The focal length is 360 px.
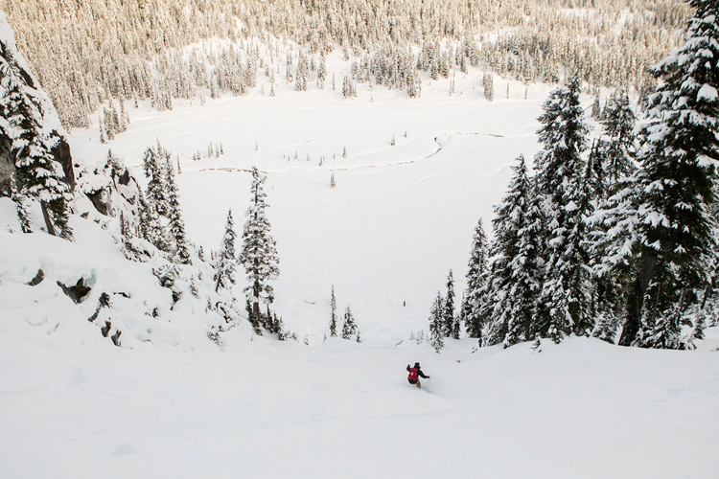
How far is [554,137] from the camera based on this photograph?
678 inches

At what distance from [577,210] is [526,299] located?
6012 mm

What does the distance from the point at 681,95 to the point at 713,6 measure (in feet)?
8.47

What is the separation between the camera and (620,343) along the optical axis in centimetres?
1565

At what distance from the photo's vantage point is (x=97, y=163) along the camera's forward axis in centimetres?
2869

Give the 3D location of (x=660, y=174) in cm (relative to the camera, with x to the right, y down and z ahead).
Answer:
(1084, -233, 1288)

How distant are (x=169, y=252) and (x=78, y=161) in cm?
946

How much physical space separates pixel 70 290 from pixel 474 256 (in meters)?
30.2

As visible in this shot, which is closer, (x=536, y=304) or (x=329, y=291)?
(x=536, y=304)

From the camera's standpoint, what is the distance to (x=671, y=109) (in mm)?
12109

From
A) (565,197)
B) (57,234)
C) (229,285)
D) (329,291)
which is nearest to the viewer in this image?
(565,197)

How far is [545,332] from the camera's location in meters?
19.5

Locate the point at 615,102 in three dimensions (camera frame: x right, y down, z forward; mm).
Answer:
(12743, -6788, 17750)

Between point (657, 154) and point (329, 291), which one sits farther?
point (329, 291)

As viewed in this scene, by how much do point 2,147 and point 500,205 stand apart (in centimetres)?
2833

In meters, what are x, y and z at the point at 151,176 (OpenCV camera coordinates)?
(-19.67, -5.95, 33.84)

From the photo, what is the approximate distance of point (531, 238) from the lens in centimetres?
1923

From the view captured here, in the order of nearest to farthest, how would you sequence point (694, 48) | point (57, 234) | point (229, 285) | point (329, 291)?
point (694, 48)
point (57, 234)
point (229, 285)
point (329, 291)

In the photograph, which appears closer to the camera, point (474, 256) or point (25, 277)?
point (25, 277)

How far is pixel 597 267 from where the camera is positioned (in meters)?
15.0

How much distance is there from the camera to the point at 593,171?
17484mm

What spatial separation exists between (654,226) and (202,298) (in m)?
23.0

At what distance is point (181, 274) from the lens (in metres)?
23.2
